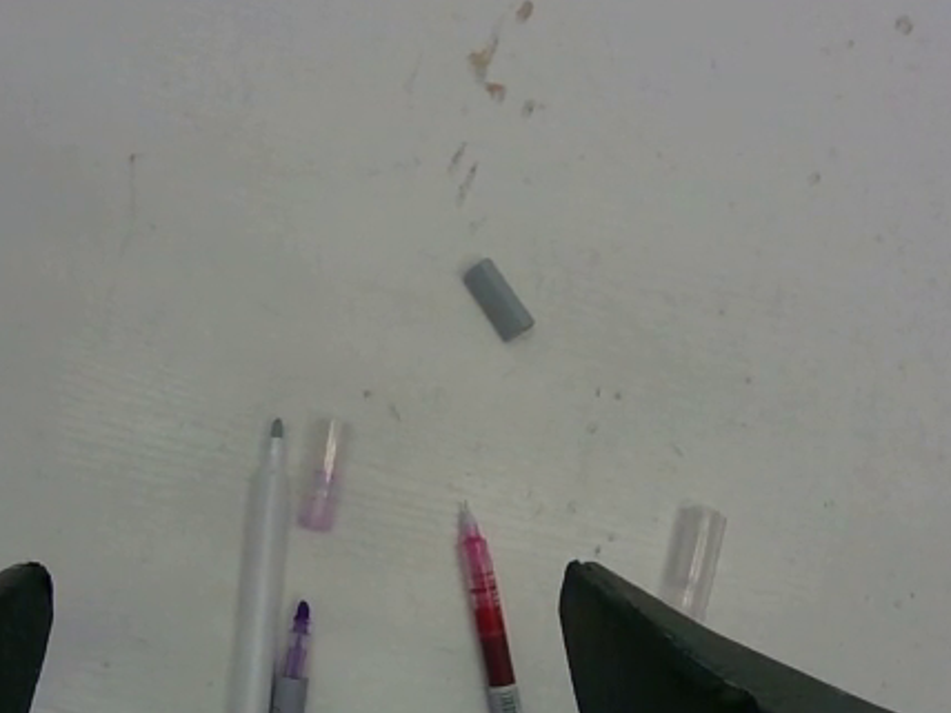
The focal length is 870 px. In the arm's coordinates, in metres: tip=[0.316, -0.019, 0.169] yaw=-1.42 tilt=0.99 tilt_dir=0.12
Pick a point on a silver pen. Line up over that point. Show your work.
Silver pen: pixel (254, 585)
Spot straight below the gripper: (307, 572)
Error right in the image ≈ -0.019 m
Error up in the image ≈ -0.004 m
Image right, in the arm's axes = (cos(yaw), sin(yaw)) = (cos(-1.42), sin(-1.42)) = (0.150, -0.989)
Image up, in the arm's axes = (-sin(yaw), cos(yaw)) = (0.989, 0.150)
Move = error right · image right + error up · image up = -0.019 · (0.150, -0.989) + (-0.004) · (0.989, 0.150) = (-0.007, 0.018) m
Target = tip + move = (0.316, -0.019) + (-0.007, 0.018) = (0.309, -0.001) m
Length of the move = √((-0.007)² + 0.018²) = 0.019 m
Lined up to begin with (within 0.02 m)? 0.019 < 0.02, so yes
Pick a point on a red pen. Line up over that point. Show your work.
Red pen: pixel (503, 685)
Spot straight below the gripper: (307, 572)
Error right in the image ≈ 0.068 m
Error up in the image ≈ -0.039 m
Image right, in the arm's axes = (cos(yaw), sin(yaw)) = (cos(-1.42), sin(-1.42)) = (0.150, -0.989)
Image up, in the arm's axes = (-sin(yaw), cos(yaw)) = (0.989, 0.150)
Move = error right · image right + error up · image up = 0.068 · (0.150, -0.989) + (-0.039) · (0.989, 0.150) = (-0.028, -0.073) m
Target = tip + move = (0.316, -0.019) + (-0.028, -0.073) = (0.288, -0.092) m
Length of the move = √((-0.028)² + (-0.073)²) = 0.078 m
Lined up to begin with (within 0.02 m)? 0.078 ≥ 0.02, so no
